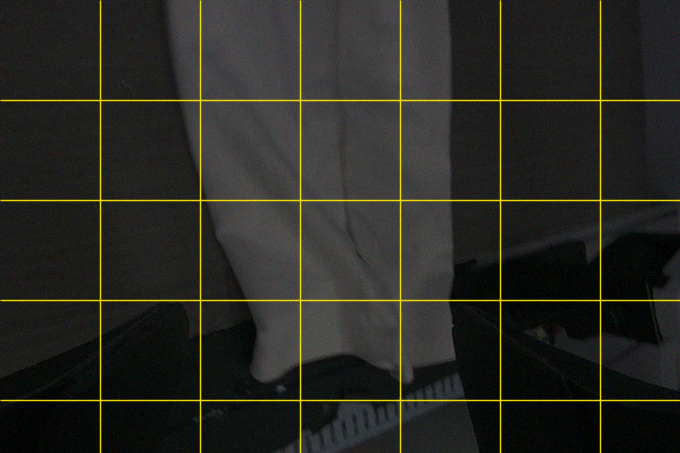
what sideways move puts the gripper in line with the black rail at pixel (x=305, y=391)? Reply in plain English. For the black rail at pixel (x=305, y=391): 1.5 cm to the left.
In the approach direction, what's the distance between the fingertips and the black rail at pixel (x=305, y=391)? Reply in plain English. I'd say 7.5 cm.
